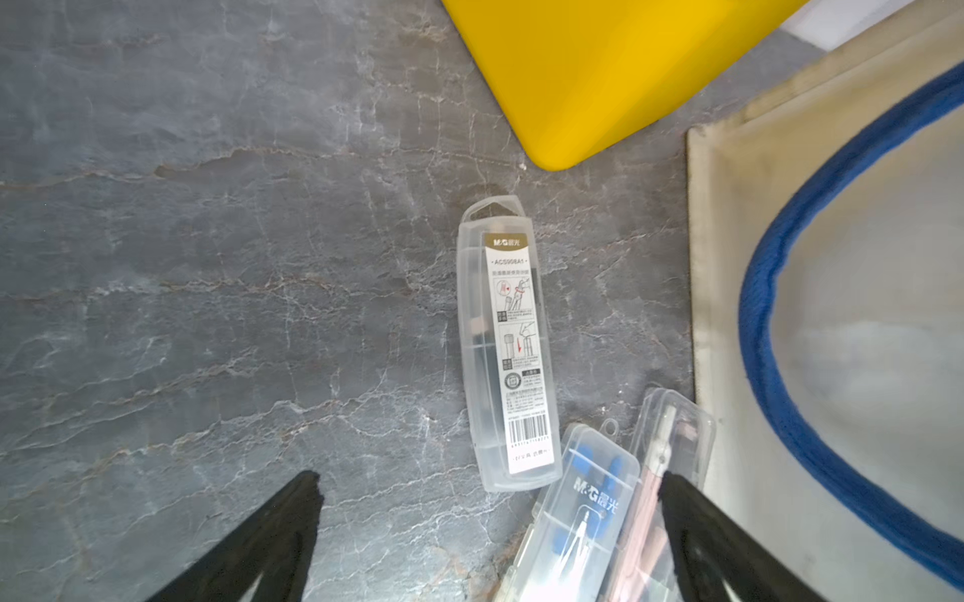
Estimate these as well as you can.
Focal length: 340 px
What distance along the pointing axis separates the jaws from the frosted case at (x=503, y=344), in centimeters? Roughly 7.5 centimeters.
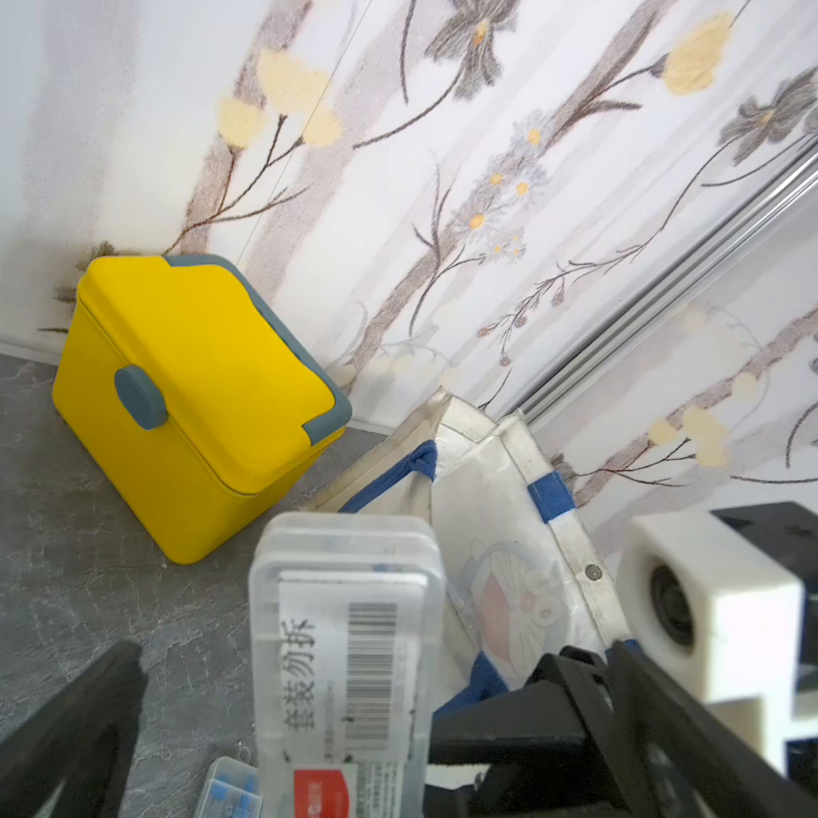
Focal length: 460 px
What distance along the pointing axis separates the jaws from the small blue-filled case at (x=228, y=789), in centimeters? Roughly 11.0 centimeters.
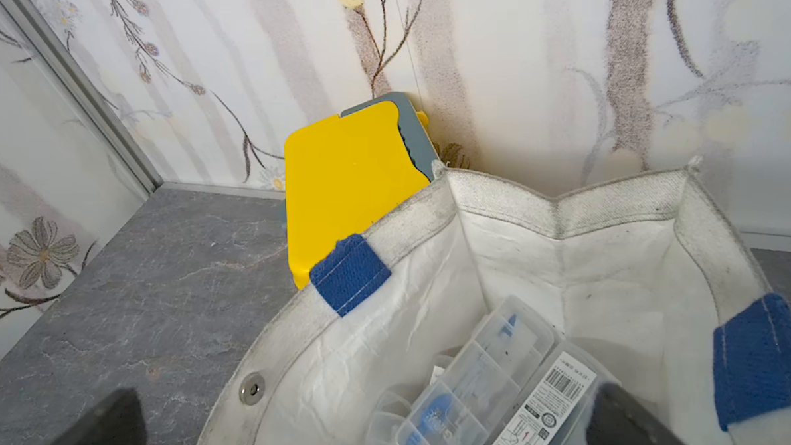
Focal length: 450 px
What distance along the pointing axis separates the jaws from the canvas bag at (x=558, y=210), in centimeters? Roughly 13.8 centimeters.
